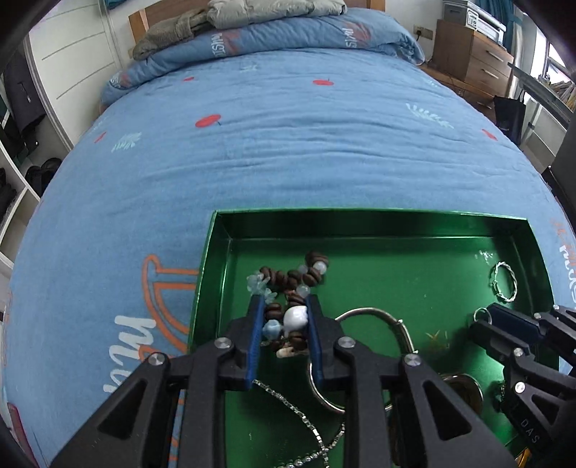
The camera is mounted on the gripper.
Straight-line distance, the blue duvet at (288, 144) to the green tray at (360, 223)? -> The distance is about 14.2 cm.
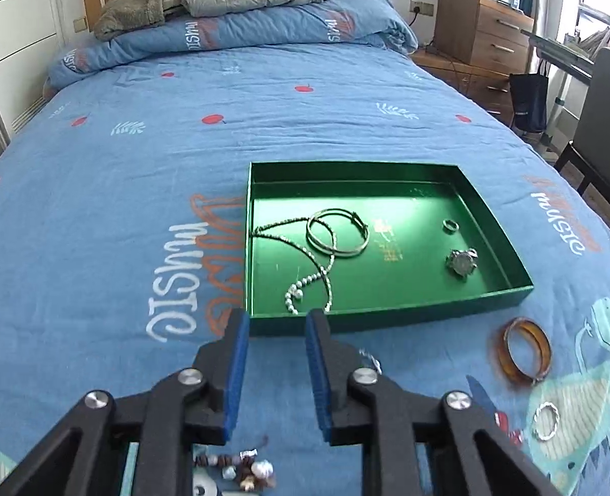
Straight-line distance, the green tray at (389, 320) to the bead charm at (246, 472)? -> The distance is about 17.1 cm.
